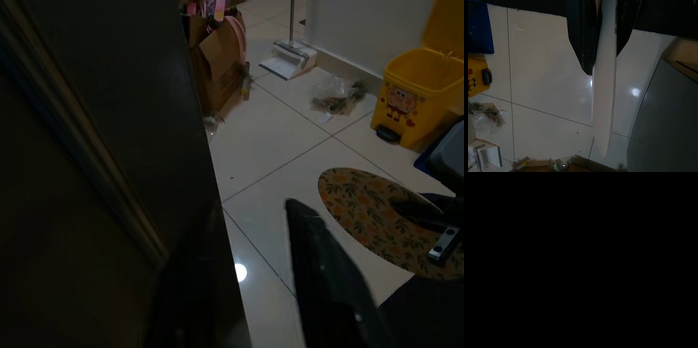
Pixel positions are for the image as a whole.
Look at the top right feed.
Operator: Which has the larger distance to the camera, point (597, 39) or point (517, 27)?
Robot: point (517, 27)
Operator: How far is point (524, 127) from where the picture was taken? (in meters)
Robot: 0.771
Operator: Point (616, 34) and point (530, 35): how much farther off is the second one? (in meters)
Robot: 0.505
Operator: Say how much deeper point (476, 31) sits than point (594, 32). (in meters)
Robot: 0.556
